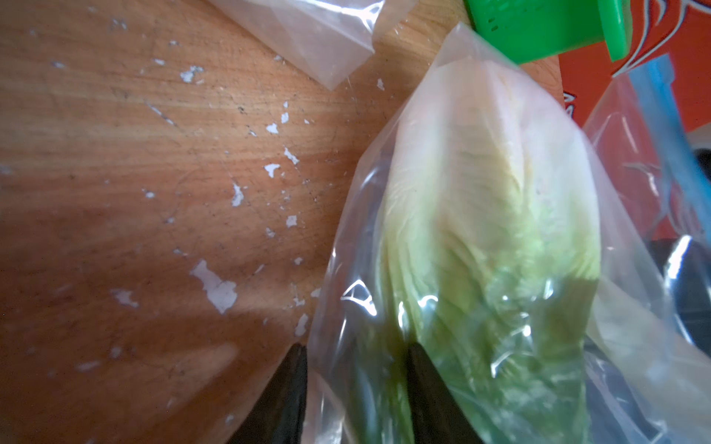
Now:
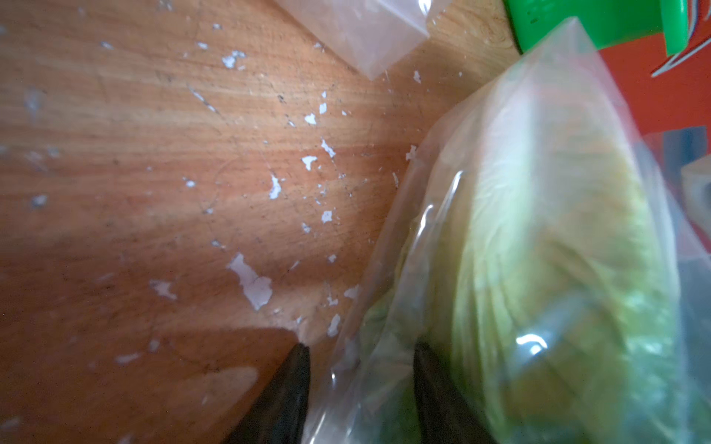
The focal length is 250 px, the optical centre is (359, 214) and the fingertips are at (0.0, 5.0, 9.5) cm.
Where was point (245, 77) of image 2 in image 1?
[204, 91]
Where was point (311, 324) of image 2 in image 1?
[278, 324]
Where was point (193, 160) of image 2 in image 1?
[152, 172]
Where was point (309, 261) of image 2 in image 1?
[274, 264]
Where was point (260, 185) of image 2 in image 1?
[221, 194]
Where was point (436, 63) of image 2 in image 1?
[400, 70]
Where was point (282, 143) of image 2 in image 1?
[244, 152]
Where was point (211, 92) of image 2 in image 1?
[169, 106]
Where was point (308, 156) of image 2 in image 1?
[270, 164]
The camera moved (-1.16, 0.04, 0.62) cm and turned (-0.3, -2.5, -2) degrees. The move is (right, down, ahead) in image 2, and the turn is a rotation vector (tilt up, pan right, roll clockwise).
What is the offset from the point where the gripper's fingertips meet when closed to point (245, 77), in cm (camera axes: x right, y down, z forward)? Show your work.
Match in image 1: (204, 91)
Lens distortion: small
With the camera's turn undone = (204, 91) rotated by (0.3, 2.5, 2) degrees = (223, 87)
Parallax in x = 223 - 245 = -22 px
Pixels from centre = 223 - 359 = -136 px
Depth = (focal length * move right - pixels from centre * move ahead) / parallax = (250 * (-1.16) - (-136) * 0.62) / (-22) = (-290 - (-84.32)) / (-22) = -205.68 / (-22) = 9.3 cm
Right of the camera ≈ -4.3 cm
Down from the camera ≈ -4.8 cm
Offset = (right, down, depth) - fingertips = (-4.3, -4.8, 9.3) - (0.0, 5.0, 9.5) = (-4.3, -9.8, -0.2) cm
Is that point where the fingertips would close? no
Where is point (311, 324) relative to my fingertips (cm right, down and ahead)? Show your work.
Match in image 1: (278, 324)
Lens distortion: small
With the camera's turn undone = (278, 324) rotated by (0.3, 2.5, 2) degrees = (286, 318)
Parallax in x = 286 - 311 = -25 px
Pixels from centre = 286 - 359 = -73 px
Depth = (focal length * move right - pixels from centre * move ahead) / parallax = (250 * (-1.16) - (-73) * 0.62) / (-25) = (-290 - (-45.26)) / (-25) = -244.74 / (-25) = 9.8 cm
Right of the camera ≈ -1.9 cm
Down from the camera ≈ 4.0 cm
Offset = (right, down, depth) - fingertips = (-1.9, 4.0, 9.8) - (0.0, 5.0, 9.5) = (-1.9, -1.0, 0.3) cm
Is that point where the fingertips would close? maybe
